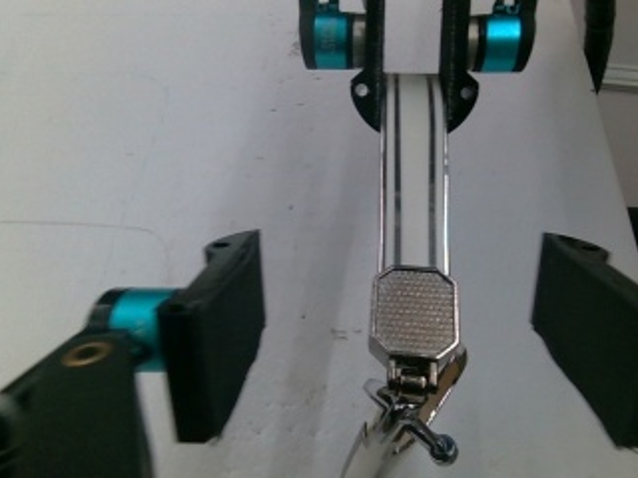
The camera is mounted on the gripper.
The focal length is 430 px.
### Depth reading at the point at (373,102)?
(1) 6 centimeters (2) 12 centimeters
(2) 12 centimeters

### Depth reading at the point at (371,44)?
(1) 12 centimeters (2) 25 centimeters (3) 107 centimeters (4) 51 centimeters
(1) 12 centimeters

### Depth reading at the point at (116,208)?
(1) 44 centimeters (2) 68 centimeters (3) 18 centimeters (4) 28 centimeters
(4) 28 centimeters

### Depth reading at the point at (298,80)?
(1) 61 centimeters (2) 32 centimeters
(2) 32 centimeters

### Depth reading at the point at (559,76)?
(1) 48 centimeters (2) 31 centimeters
(2) 31 centimeters

